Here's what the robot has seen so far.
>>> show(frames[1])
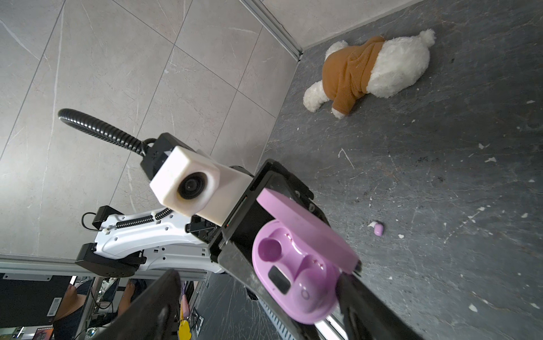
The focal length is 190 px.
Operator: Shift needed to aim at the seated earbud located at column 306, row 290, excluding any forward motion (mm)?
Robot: right: 25 mm, then down: 9 mm
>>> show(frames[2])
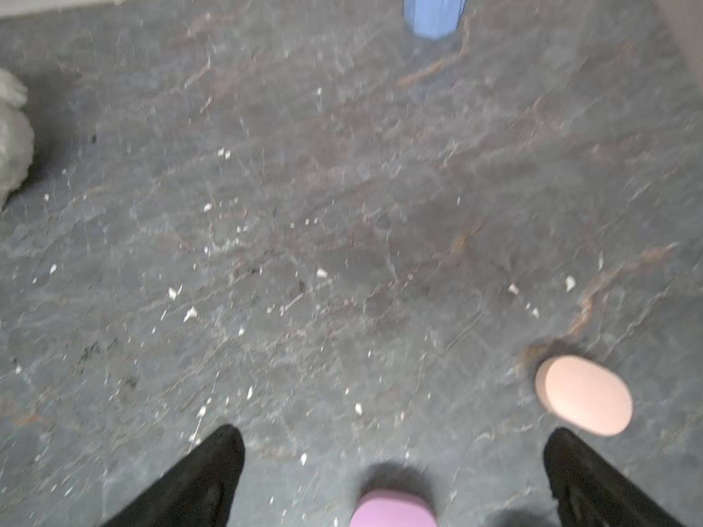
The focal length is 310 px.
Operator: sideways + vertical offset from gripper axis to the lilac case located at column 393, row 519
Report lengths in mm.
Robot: right: 0 mm, then down: 141 mm
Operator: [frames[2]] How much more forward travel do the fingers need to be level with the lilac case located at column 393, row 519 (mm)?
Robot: 48 mm
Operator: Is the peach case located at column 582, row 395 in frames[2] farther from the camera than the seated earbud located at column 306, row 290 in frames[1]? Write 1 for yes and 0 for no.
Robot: 1
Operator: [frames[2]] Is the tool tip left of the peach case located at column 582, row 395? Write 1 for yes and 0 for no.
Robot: 1
